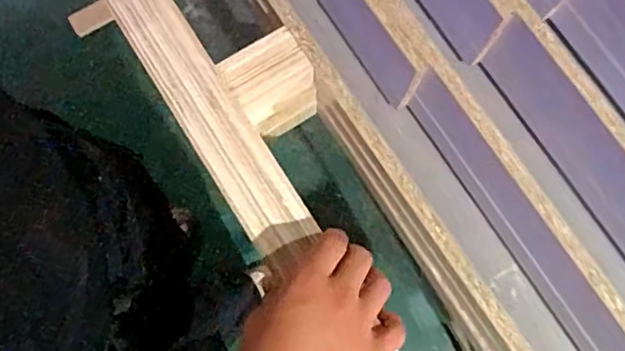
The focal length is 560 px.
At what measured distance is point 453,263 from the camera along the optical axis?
512 millimetres

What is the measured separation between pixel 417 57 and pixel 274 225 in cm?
22.2

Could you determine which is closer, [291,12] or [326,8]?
[291,12]

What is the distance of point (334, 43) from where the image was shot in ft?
2.33

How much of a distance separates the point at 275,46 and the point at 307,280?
0.24 meters

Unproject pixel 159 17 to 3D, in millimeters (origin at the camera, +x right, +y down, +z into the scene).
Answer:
(-137, -142, 496)

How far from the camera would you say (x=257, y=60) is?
543 mm

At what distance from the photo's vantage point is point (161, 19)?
49.6 centimetres

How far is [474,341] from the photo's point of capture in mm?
596

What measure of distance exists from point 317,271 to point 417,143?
310 millimetres

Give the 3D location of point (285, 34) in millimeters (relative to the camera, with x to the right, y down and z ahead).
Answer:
(-28, -140, 554)

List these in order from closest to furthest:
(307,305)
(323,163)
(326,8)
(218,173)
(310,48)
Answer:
(307,305) → (218,173) → (310,48) → (326,8) → (323,163)

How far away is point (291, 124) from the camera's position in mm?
639

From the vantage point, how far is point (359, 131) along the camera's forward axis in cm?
54.0

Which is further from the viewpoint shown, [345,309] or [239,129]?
[239,129]

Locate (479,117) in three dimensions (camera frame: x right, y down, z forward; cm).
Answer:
(16.2, -5.6, 54.4)

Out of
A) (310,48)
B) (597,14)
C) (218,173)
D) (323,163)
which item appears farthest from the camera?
(323,163)

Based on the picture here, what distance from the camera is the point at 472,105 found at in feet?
1.79

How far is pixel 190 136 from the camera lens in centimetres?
49.0

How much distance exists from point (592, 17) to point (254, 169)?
42.0cm

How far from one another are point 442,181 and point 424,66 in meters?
0.18

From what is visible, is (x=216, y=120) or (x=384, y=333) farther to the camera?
(x=216, y=120)
